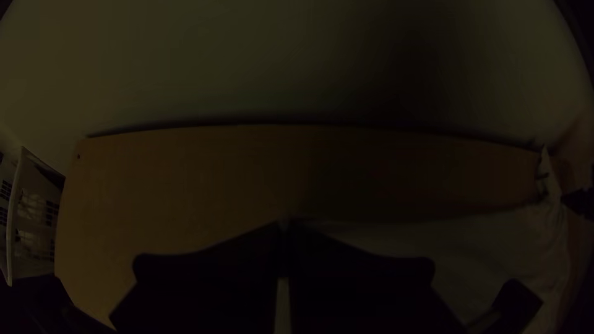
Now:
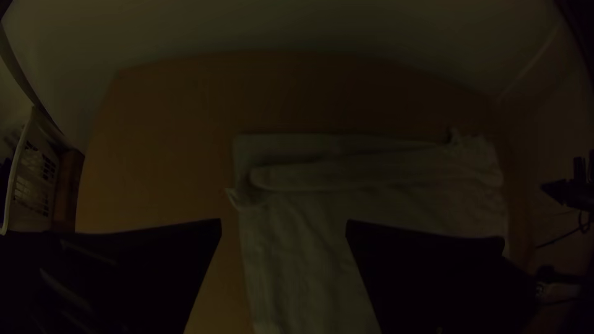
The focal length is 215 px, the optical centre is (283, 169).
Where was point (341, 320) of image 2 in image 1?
out of view
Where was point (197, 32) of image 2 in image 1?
[176, 77]
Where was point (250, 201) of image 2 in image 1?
out of view
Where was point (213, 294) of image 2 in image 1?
out of view
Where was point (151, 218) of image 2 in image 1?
out of view
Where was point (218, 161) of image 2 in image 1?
out of view
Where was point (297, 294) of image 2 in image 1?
out of view
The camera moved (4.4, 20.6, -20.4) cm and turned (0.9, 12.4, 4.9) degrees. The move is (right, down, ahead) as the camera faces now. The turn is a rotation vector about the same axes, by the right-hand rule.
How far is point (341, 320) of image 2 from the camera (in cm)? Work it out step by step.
In image 1: out of view, so can't triangulate
Estimated depth ≈ 21.0 cm
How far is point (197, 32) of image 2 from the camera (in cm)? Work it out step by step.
In image 1: (176, 77)
Lens distortion: too large to triangulate
Estimated depth ≈ 33.4 cm
